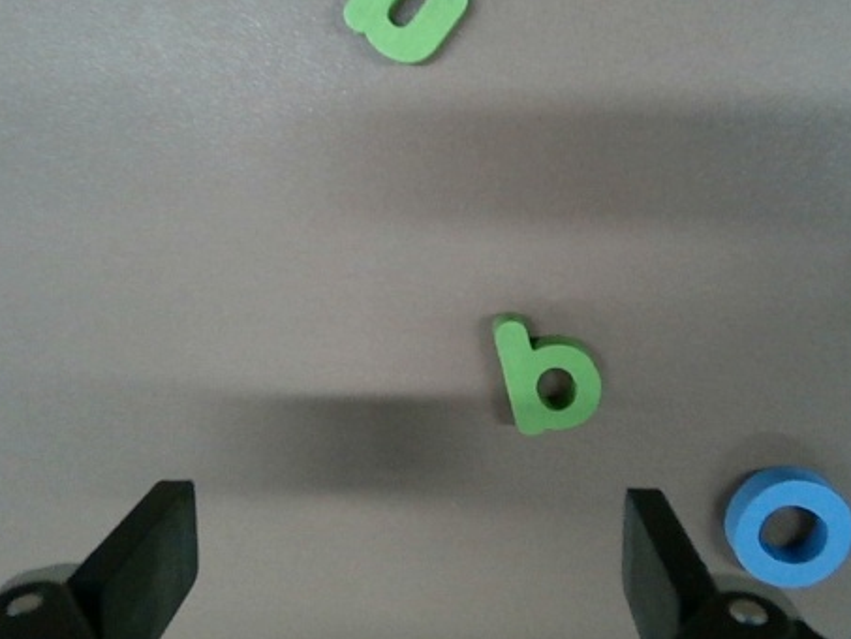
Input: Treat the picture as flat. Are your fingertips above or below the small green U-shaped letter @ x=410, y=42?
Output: below
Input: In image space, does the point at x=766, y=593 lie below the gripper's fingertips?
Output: yes
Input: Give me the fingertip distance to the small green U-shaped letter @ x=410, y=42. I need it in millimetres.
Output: approx. 112 mm
